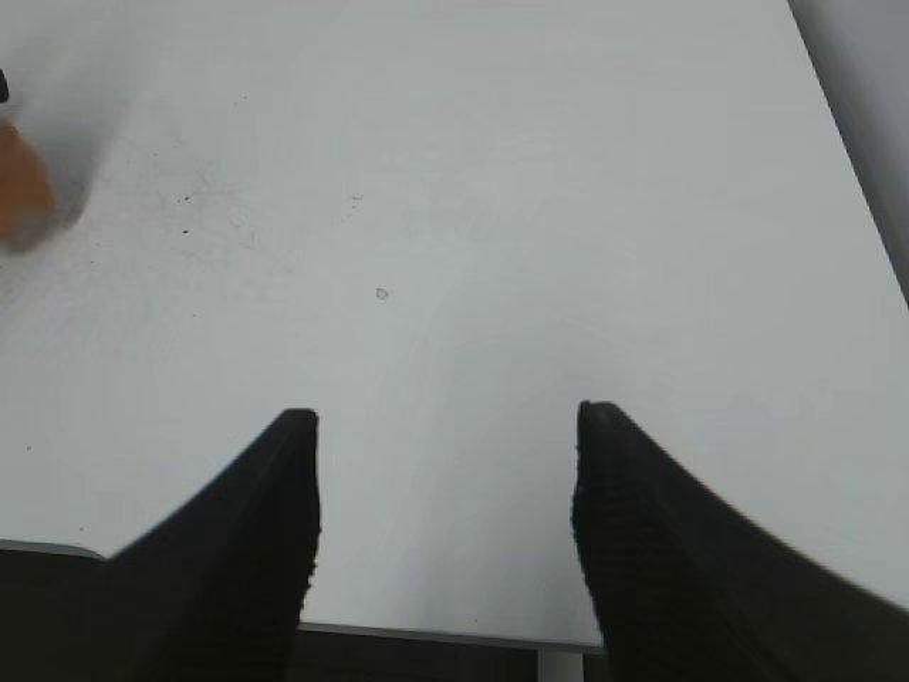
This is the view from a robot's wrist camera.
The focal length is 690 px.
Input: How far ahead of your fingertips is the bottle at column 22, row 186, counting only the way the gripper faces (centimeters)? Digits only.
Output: 31.0
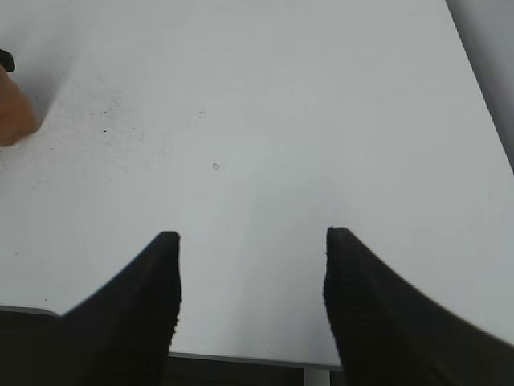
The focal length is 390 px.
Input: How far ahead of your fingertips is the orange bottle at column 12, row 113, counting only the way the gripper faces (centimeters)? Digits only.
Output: 30.5
